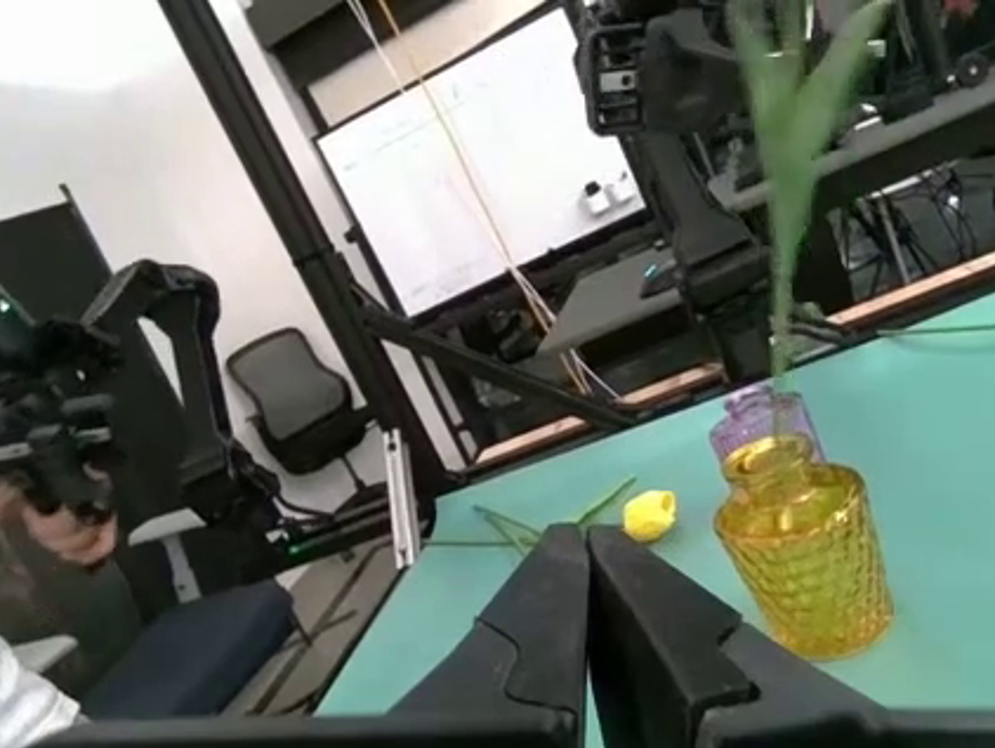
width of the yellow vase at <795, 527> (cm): 6.5
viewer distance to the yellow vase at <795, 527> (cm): 35.8
